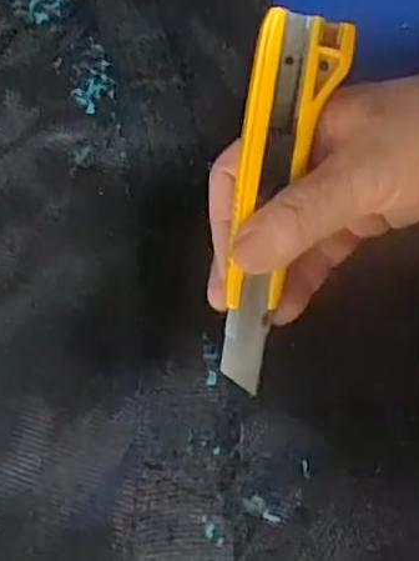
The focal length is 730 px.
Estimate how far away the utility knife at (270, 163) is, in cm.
30.8
